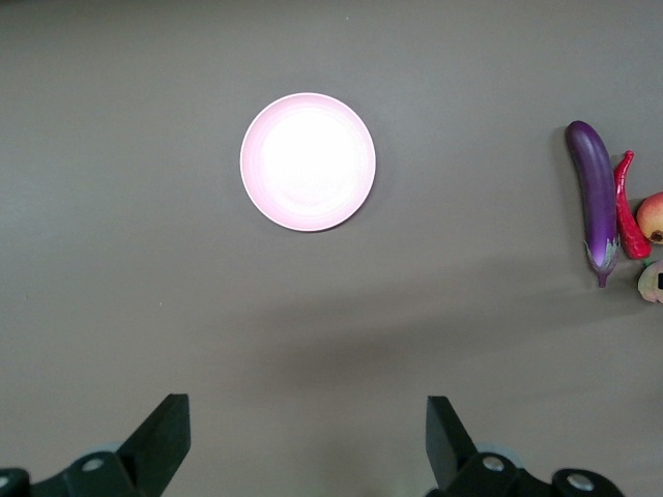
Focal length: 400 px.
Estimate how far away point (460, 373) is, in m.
0.642
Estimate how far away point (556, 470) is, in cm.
65.8
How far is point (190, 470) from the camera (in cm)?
68.0
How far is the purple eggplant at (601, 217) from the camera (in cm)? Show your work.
Real span ≈ 21.8 cm
Opposite edges: (583, 123), (611, 270)
Span in pixels = √((611 − 583)² + (270 − 123)²) = 150 px
Depth = focal length × real span ÷ span in pixels = 400 × 21.8 ÷ 150 = 58.1 cm
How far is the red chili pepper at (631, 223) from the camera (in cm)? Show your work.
Real span ≈ 14.2 cm
Opposite edges: (620, 162), (638, 258)
Span in pixels = √((638 − 620)² + (258 − 162)²) = 98 px
Depth = focal length × real span ÷ span in pixels = 400 × 14.2 ÷ 98 = 58.0 cm
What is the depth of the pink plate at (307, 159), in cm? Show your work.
Real span ≈ 19.7 cm
Opposite edges: (307, 93), (307, 230)
Span in pixels = 230 − 93 = 137 px
Depth = focal length × real span ÷ span in pixels = 400 × 19.7 ÷ 137 = 57.5 cm
